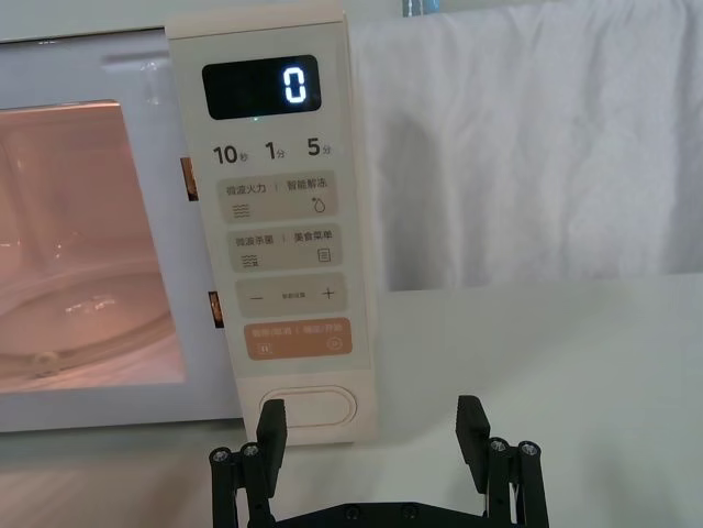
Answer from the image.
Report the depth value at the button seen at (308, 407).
257 millimeters
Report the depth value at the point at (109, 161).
489 millimeters
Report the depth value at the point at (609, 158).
533 millimeters
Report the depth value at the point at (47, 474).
274 millimeters
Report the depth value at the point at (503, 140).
534 millimeters
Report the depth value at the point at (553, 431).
280 millimeters
